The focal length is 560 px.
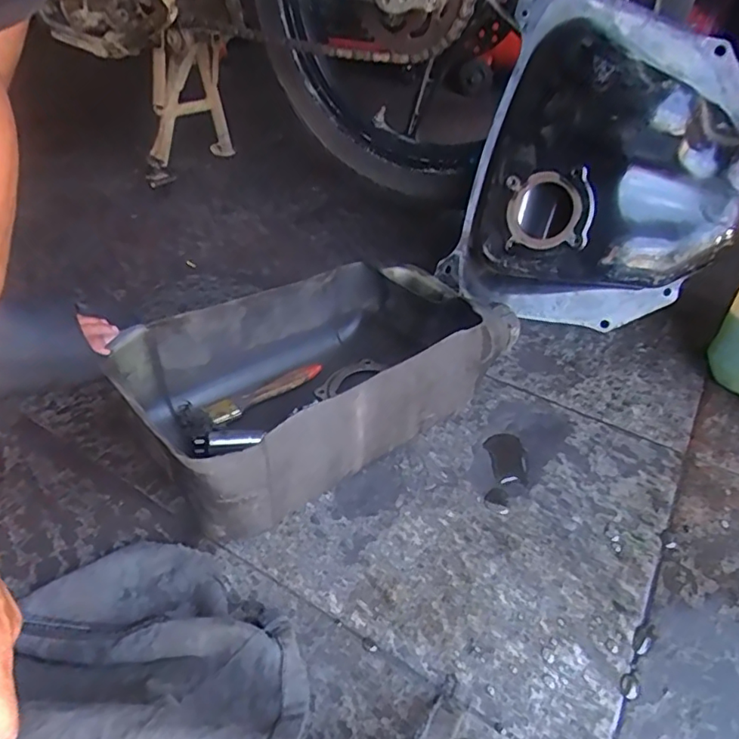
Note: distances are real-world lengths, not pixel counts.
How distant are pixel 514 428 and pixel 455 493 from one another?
102mm

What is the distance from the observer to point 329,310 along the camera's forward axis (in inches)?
22.60

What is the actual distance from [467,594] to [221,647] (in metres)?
0.165

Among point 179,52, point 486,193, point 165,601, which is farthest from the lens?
point 179,52

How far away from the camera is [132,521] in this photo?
41.8cm

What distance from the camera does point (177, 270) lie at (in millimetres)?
713

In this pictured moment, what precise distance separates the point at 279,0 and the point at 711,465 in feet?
2.523

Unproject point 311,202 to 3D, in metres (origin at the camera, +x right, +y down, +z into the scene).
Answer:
(-0.096, -0.277, 0.921)

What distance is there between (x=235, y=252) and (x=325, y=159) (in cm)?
29.3

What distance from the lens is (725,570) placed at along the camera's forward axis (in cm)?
40.5

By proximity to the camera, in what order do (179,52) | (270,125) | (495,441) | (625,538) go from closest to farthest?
(625,538)
(495,441)
(179,52)
(270,125)

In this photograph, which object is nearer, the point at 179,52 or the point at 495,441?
the point at 495,441

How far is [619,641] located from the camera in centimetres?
36.2

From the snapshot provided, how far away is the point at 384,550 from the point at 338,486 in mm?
69

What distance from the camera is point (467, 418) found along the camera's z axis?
0.520 metres

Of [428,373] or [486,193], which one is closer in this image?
[428,373]

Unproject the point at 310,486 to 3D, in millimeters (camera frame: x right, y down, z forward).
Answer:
(-42, 85, 401)

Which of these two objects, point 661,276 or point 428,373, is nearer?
point 428,373

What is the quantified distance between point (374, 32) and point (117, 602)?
0.658 metres

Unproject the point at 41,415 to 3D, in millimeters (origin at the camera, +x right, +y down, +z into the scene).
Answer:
(-294, 41, 501)

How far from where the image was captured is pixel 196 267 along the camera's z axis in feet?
2.378

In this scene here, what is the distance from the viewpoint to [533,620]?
1.216 feet

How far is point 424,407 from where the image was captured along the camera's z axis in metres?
0.452
